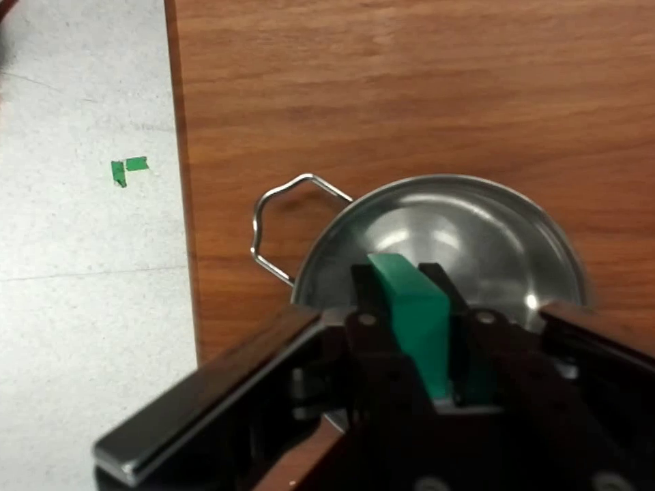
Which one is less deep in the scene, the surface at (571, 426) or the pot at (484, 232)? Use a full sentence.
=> Between the surface at (571, 426) and the pot at (484, 232), the lens is nearest to the surface at (571, 426).
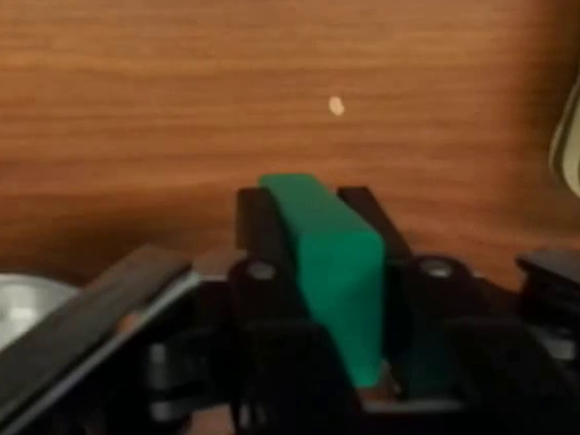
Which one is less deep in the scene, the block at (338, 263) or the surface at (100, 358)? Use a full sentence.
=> Between the block at (338, 263) and the surface at (100, 358), the lens is nearest to the surface at (100, 358).
